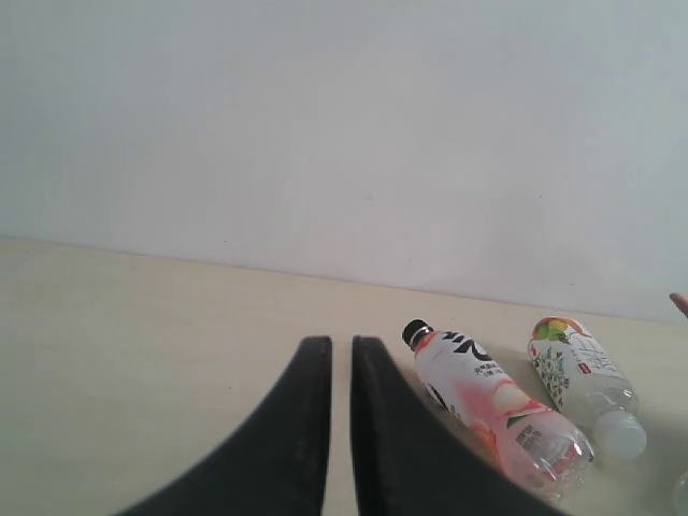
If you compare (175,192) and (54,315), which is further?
(175,192)

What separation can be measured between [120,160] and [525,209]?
0.495 m

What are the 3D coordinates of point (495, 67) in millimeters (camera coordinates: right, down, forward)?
(171, -186, 594)

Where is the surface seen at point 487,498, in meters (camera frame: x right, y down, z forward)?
(0.017, 0.030, 0.061)

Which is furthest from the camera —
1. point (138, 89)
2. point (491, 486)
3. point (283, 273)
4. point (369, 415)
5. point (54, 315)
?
point (283, 273)

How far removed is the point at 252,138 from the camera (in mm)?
616

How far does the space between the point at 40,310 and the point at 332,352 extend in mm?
290

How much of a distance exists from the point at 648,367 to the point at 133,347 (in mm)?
573

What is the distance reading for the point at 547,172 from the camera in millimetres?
650

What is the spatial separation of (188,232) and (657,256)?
0.612 m

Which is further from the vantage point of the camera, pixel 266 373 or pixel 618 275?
pixel 618 275

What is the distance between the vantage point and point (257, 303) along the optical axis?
0.610 meters

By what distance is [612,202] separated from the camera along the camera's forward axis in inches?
26.44

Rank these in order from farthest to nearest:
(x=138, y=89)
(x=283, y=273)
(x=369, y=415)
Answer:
1. (x=283, y=273)
2. (x=138, y=89)
3. (x=369, y=415)

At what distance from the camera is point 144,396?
1.420 feet

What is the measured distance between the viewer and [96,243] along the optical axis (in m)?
0.665

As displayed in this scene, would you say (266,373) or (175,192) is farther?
(175,192)

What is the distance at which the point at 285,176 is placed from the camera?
0.638 meters

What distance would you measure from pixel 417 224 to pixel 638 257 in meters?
0.300

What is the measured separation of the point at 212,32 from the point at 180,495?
1.881 ft

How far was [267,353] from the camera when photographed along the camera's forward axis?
51.9 cm

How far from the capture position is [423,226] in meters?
0.674

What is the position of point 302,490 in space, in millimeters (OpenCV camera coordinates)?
(-5, 30, 63)
